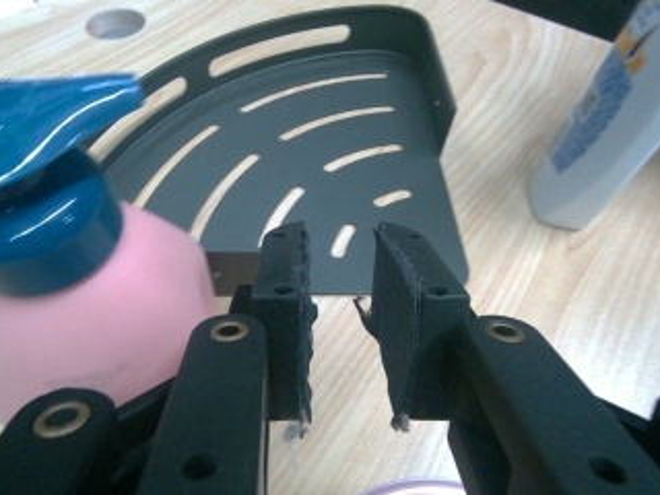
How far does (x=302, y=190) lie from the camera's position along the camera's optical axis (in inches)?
10.80

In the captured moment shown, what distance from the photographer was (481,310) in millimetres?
236

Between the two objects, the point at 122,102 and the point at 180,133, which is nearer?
the point at 122,102

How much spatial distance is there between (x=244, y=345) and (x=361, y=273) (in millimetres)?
176

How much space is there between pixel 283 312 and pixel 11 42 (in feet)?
1.344

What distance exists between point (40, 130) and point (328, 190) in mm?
198

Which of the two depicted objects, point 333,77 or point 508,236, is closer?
point 508,236

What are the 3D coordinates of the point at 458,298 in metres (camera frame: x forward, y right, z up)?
(0.078, 0.022, -0.009)

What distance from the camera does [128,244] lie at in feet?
0.389

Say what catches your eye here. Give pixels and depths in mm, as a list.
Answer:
- tray [399, 62]: 356 mm
- pink bottle [83, 300]: 110 mm
- white bottle [632, 114]: 207 mm

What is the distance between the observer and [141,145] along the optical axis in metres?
0.284

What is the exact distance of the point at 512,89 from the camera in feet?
1.154

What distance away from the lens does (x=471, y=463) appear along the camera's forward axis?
0.070 m

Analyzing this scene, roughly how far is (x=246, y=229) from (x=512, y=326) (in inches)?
7.68

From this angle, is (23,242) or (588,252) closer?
(23,242)

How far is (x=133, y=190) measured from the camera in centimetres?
26.4

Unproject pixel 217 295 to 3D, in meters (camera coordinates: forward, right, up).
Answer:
(0.230, -0.059, -0.025)

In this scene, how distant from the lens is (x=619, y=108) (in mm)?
212
